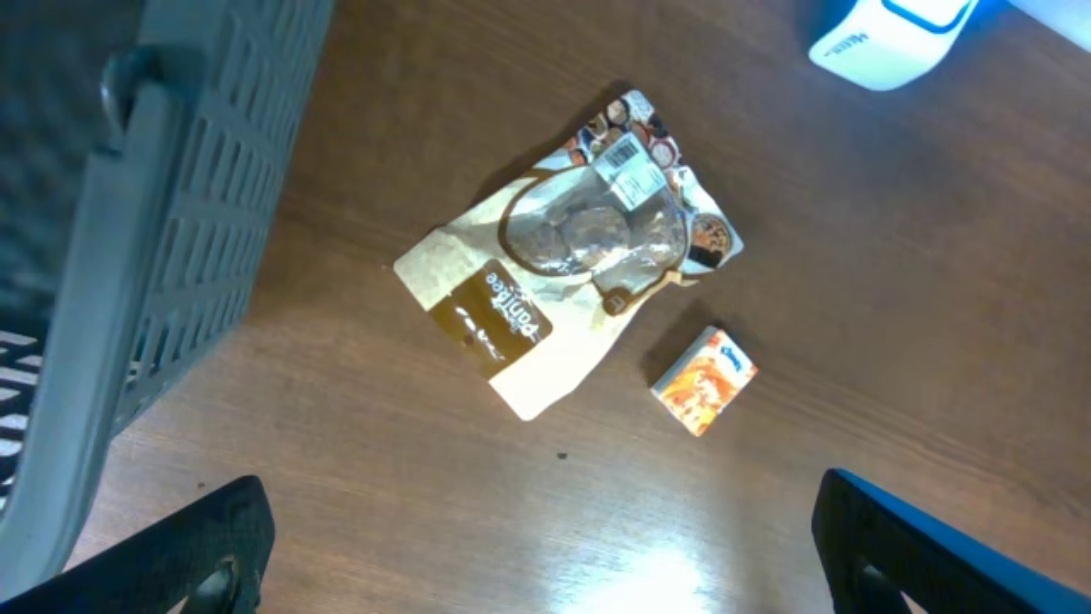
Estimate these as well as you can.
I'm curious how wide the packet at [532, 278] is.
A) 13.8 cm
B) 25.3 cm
A
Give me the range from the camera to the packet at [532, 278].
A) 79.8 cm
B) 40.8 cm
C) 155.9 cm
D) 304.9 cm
B
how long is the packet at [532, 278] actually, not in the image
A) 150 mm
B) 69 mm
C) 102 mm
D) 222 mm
D
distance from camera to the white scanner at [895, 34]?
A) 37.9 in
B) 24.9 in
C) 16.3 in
C
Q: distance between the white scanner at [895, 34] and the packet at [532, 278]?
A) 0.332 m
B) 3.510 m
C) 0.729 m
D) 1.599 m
A
